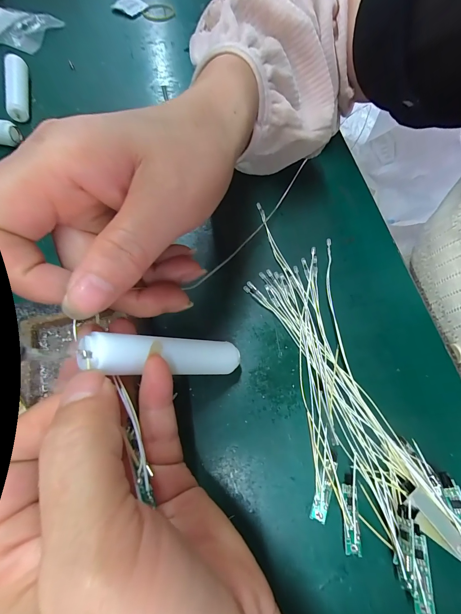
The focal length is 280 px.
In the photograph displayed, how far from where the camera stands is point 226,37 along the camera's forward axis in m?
0.18

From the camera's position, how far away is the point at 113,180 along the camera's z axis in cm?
11.0

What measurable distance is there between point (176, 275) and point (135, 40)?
0.40 meters

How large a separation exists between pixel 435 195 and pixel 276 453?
735mm

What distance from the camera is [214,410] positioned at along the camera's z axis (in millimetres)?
175

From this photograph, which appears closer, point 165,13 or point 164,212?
point 164,212

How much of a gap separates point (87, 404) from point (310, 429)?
13.1cm

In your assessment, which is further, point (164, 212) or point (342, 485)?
point (342, 485)

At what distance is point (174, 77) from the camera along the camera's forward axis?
0.34 metres

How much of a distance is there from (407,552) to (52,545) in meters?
0.16

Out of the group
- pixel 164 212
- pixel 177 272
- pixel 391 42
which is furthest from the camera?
pixel 391 42

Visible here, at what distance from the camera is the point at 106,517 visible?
0.07 meters

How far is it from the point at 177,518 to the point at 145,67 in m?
0.44

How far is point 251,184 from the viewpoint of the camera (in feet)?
0.83

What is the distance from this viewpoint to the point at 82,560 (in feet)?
0.19

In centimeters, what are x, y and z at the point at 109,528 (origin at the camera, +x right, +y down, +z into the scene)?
(-2.8, 5.2, 6.4)

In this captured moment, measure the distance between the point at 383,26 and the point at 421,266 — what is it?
175mm

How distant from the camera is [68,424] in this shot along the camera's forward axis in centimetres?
7.8

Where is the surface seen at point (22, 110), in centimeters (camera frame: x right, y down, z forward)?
(-20.2, -19.0, 29.1)

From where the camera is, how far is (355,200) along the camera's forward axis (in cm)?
26.1

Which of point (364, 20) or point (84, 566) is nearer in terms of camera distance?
point (84, 566)

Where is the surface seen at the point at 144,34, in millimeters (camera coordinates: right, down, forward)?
(-106, -338, 376)

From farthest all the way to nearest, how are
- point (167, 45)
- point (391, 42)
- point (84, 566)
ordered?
point (167, 45) > point (391, 42) > point (84, 566)
